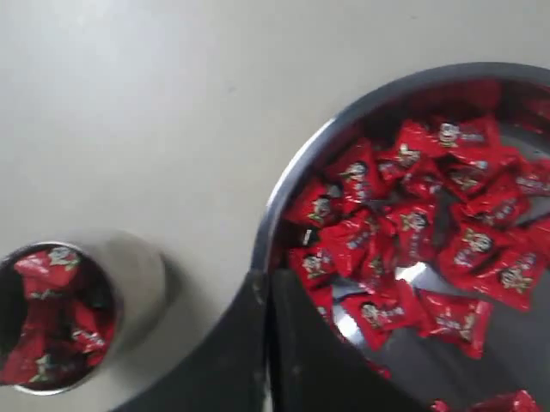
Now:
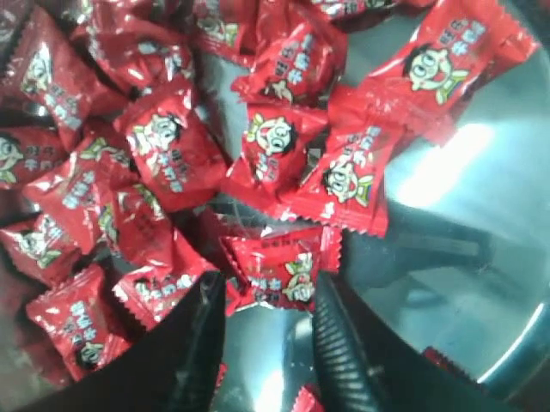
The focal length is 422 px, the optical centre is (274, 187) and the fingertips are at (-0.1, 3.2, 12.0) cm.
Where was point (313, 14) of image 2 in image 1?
[518, 188]
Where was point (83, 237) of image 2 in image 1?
[347, 267]
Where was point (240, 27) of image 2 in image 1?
[478, 183]
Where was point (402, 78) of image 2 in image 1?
out of view
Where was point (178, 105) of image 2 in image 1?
[429, 211]
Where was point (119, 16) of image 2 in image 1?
[428, 161]
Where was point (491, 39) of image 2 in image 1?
out of view
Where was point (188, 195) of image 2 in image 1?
[416, 259]
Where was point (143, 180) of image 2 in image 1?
[400, 245]
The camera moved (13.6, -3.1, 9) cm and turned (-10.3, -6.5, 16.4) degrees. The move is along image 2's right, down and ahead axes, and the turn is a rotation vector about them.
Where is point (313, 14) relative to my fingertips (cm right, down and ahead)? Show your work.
In image 1: (518, 188)
Lens distortion: small
With the camera's turn undone = (518, 188) rotated by (10.3, 6.5, -16.4) degrees = (573, 25)
Disparity in x = 573 - 313 = 260 px
Pixels from centre = 573 - 274 = 299 px
Depth = (focal length × move right - pixels from centre × move ahead) / disparity = (422 × 13.6 - 299 × 9) / 260 = (5739.2 - 2691) / 260 = 3048.2 / 260 = 11.7 cm
Right of the camera = (x - centre x) × depth / focal length = (313 - 274) × 11.7 / 422 = 1.1 cm
Down from the camera = (y - centre y) × depth / focal length = (14 - 187) × 11.7 / 422 = -4.8 cm
Offset = (right, down, depth) - fingertips = (1.1, -4.8, 11.7) - (-0.1, 3.2, 12.0) = (1.2, -8.0, -0.3) cm
Would the fingertips close on that exact spot? no
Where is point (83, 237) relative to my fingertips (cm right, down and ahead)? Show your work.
In image 1: (347, 267)
Lens distortion: small
With the camera's turn undone = (347, 267) rotated by (10.3, 6.5, -16.4) degrees = (405, 161)
Disparity in x = 405 - 83 = 322 px
Pixels from centre = 405 - 274 = 131 px
Depth = (focal length × move right - pixels from centre × move ahead) / disparity = (422 × 13.6 - 131 × 9) / 322 = (5739.2 - 1179) / 322 = 4560.2 / 322 = 14.2 cm
Right of the camera = (x - centre x) × depth / focal length = (83 - 274) × 14.2 / 422 = -6.4 cm
Down from the camera = (y - centre y) × depth / focal length = (237 - 187) × 14.2 / 422 = 1.7 cm
Offset = (right, down, depth) - fingertips = (-6.4, 1.7, 14.2) - (-0.1, 3.2, 12.0) = (-6.3, -1.5, 2.2) cm
Would the fingertips close on that exact spot? no
